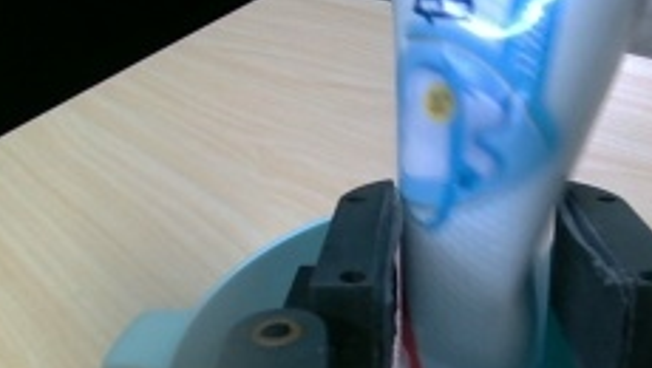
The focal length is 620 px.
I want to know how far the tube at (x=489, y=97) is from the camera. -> Approximately 7.3 cm
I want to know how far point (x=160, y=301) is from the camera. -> Approximately 28.7 cm
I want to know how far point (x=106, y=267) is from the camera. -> Approximately 31.4 cm
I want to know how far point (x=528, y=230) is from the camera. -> Approximately 7.8 cm
